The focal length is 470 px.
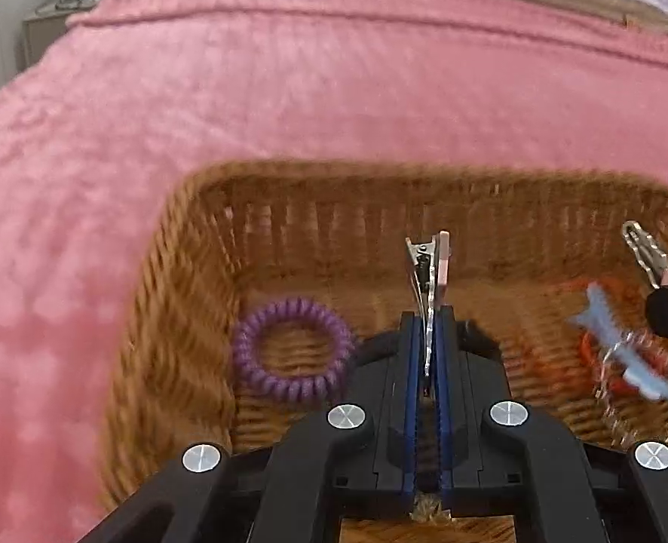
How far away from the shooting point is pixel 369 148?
1.191 feet

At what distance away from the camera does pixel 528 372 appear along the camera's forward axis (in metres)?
0.195

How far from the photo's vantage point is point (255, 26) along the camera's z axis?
638 millimetres

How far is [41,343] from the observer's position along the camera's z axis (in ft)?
0.671

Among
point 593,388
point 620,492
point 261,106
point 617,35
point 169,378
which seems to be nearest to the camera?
point 620,492

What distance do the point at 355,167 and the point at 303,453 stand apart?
170 millimetres

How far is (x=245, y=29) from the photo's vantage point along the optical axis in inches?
24.39

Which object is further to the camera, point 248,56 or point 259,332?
point 248,56

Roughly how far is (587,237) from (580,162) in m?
0.173

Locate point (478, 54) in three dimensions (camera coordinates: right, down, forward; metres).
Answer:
(0.206, -0.319, 0.608)

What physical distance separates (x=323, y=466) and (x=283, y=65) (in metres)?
0.516

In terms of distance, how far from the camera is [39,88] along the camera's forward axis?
1.444 ft

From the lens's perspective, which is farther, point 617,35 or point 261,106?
point 617,35

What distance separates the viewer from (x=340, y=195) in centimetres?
22.3

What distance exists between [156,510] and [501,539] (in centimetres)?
8.6

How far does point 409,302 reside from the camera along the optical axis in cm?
23.0

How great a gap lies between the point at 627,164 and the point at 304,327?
14.39 inches

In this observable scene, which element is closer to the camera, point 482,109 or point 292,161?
point 292,161

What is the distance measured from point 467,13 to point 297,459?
90.2cm

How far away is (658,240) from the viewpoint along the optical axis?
0.229m

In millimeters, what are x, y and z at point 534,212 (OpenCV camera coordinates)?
(108, -31, 233)

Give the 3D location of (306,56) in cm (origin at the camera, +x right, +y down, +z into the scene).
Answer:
(-4.3, -26.7, 54.1)

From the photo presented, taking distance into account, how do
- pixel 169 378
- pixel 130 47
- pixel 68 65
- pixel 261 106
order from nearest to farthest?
1. pixel 169 378
2. pixel 261 106
3. pixel 68 65
4. pixel 130 47
